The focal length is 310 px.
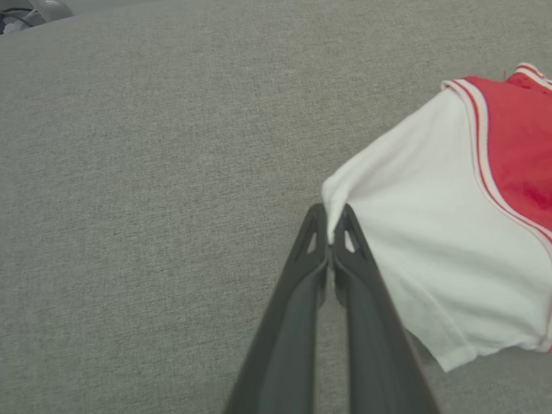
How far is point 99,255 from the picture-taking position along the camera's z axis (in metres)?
0.20

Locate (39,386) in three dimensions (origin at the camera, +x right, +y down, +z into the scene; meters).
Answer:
(-0.127, 0.096, 0.183)

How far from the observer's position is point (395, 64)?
0.736 ft

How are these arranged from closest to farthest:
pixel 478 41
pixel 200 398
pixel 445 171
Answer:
1. pixel 445 171
2. pixel 200 398
3. pixel 478 41

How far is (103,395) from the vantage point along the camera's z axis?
0.579ft

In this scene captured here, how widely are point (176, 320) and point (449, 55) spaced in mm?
264

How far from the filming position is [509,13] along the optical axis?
0.24 m

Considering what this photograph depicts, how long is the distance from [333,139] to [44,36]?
290 mm

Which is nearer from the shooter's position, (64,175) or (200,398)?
(200,398)

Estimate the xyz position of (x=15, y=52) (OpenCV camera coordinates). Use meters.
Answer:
(-0.234, -0.139, 0.296)

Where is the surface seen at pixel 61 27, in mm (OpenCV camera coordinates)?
(-199, -167, 302)

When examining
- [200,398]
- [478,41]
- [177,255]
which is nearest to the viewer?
[200,398]

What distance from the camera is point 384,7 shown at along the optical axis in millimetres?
254

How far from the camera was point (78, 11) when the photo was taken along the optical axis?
0.53 m

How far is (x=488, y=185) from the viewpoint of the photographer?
153 millimetres

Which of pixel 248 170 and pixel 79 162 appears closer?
pixel 248 170

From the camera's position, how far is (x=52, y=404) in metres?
0.18

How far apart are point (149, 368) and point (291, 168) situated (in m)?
0.14

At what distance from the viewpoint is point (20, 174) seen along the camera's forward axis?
234mm

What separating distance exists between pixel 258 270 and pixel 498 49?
24.9 cm

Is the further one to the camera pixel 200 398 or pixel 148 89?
pixel 148 89

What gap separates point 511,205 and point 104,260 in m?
0.23

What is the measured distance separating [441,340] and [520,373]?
0.06 metres
